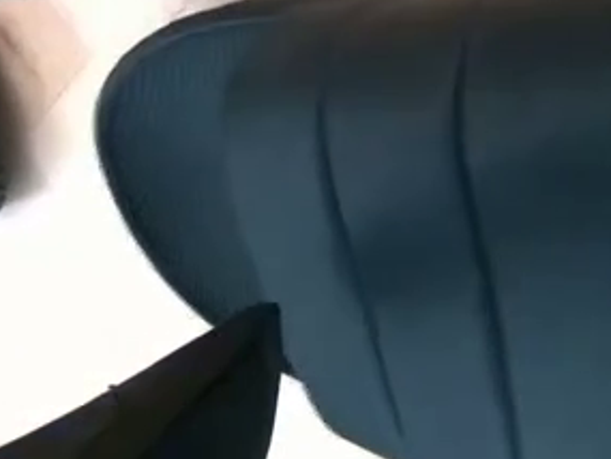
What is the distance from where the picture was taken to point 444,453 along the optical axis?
0.122m

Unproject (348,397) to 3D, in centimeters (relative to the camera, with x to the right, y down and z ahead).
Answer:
(0.8, 3.2, 13.2)

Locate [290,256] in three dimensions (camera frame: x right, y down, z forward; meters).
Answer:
(-0.002, 0.005, 0.122)

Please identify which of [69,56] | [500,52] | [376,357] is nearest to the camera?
[500,52]

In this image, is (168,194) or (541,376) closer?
(541,376)

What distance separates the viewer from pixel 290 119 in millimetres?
110

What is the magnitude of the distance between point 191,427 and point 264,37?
0.074 meters

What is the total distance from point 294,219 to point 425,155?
0.098 ft

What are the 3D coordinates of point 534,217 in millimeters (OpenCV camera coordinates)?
(30, -2, 88)

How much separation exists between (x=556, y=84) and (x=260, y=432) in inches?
2.35

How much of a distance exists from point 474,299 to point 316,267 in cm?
3.0

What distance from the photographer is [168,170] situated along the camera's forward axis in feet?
0.531

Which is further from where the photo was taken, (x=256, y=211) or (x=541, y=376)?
(x=256, y=211)

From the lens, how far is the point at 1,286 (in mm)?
265

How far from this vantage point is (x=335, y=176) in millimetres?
107

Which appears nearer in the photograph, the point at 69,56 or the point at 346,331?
the point at 346,331

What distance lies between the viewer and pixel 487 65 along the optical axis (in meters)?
0.087

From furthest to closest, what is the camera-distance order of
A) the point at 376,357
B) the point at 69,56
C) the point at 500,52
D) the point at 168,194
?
the point at 69,56
the point at 168,194
the point at 376,357
the point at 500,52

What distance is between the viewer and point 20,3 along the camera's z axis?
19.3cm

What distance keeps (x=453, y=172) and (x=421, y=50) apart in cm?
1.8

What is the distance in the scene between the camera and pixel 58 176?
0.721 feet

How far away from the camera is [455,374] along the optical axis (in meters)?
0.110
